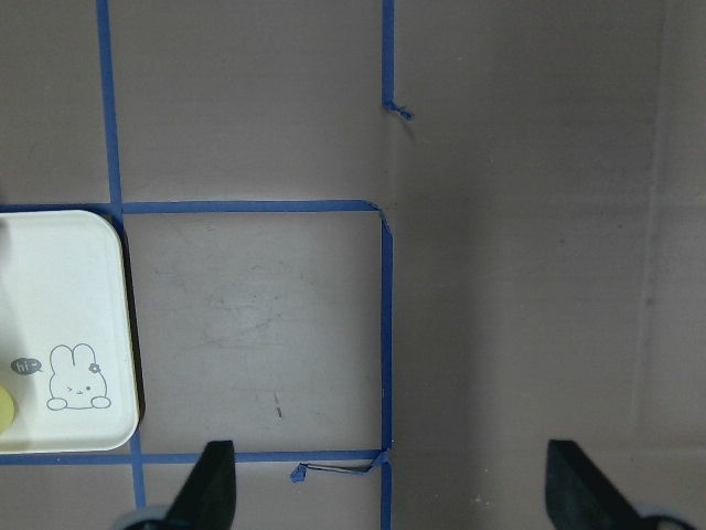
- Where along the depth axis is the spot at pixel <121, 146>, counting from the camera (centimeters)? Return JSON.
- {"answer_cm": 44.5}
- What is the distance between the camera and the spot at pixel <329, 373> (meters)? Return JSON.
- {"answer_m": 0.480}
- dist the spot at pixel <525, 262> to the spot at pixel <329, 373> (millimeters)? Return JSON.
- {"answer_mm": 208}
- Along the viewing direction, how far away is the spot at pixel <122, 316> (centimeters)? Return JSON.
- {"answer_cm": 46.5}
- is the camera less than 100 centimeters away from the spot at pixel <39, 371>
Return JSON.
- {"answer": true}
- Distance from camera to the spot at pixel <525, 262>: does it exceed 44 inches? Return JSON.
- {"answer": false}
